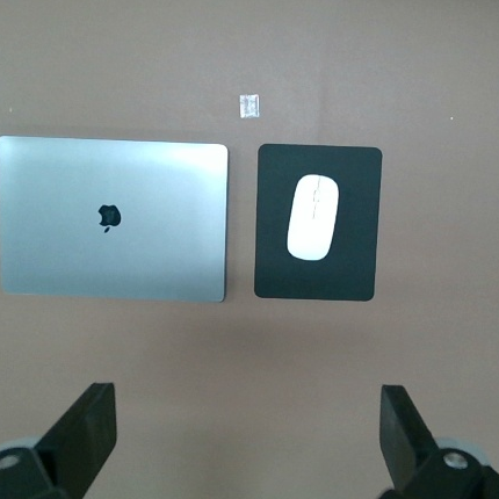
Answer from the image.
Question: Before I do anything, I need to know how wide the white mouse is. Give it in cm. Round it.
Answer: 6cm

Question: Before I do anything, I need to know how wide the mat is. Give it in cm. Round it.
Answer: 16cm

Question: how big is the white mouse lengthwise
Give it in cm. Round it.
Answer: 12cm

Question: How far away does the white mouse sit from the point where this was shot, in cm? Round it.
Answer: 60cm

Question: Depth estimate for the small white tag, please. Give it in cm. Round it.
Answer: 59cm

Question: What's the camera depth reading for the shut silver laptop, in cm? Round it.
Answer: 59cm

